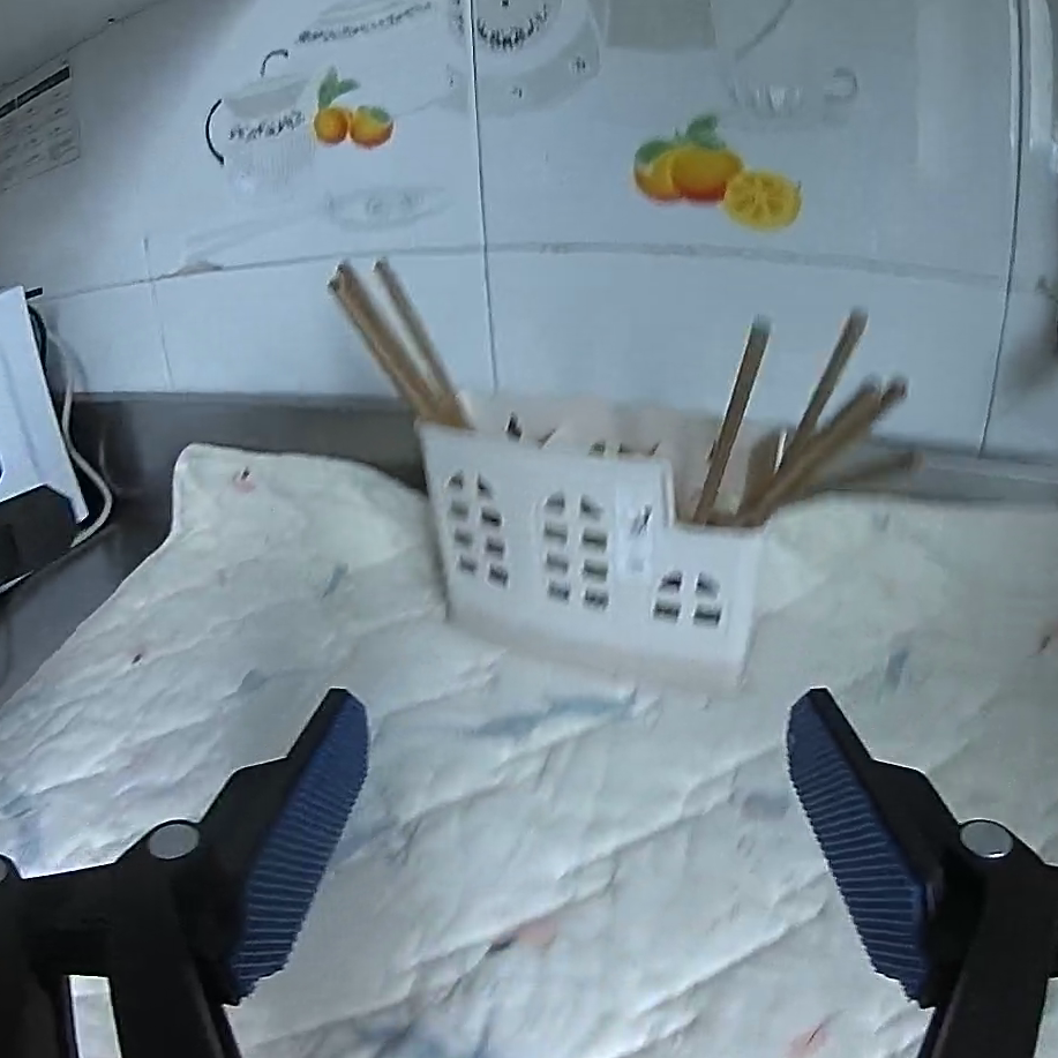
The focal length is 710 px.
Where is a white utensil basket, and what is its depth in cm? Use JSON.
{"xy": [564, 547], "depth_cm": 37.8}
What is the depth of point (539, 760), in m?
0.353
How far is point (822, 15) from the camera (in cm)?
30.6
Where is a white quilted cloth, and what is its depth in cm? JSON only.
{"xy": [577, 984], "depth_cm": 24.2}
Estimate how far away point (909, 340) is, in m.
0.387
